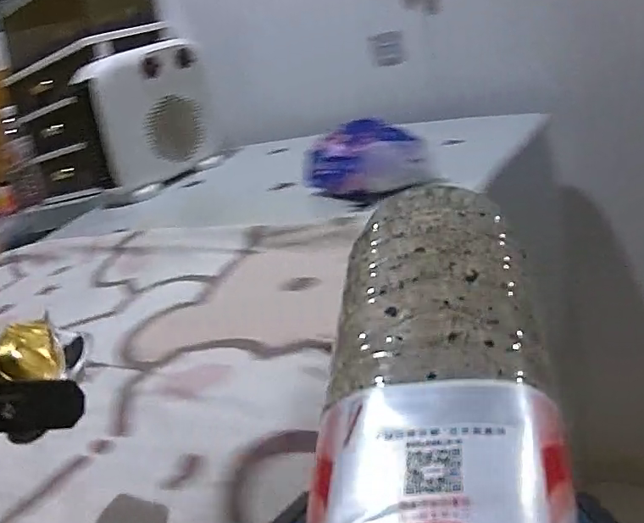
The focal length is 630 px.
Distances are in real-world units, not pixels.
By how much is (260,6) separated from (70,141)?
0.440 meters

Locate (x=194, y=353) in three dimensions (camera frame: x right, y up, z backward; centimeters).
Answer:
(-8.3, -5.7, -39.8)

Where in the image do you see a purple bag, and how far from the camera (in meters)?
(367, 159), 0.621 meters

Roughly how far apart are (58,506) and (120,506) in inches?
1.61

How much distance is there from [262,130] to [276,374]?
932mm

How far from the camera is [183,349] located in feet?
1.334

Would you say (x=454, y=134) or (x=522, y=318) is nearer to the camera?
(x=522, y=318)

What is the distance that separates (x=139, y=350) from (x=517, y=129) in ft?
1.946

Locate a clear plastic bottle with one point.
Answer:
(446, 424)

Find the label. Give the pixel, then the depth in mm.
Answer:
[442, 499], 97 mm

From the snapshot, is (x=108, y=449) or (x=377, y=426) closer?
(x=377, y=426)

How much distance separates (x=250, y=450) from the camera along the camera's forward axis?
0.928ft

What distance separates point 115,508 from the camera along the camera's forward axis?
266mm

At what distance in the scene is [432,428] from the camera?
11.0cm

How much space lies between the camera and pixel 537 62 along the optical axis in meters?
0.901

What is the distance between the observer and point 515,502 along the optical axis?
0.096m

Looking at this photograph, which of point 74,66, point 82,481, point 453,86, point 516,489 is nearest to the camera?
point 516,489

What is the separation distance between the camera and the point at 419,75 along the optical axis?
39.90 inches

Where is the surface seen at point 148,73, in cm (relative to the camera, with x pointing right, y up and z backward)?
(-28.3, 30.1, -95.1)

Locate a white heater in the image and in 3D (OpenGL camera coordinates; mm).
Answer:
(153, 119), at (-274, 229, -971)

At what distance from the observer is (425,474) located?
4.02 inches
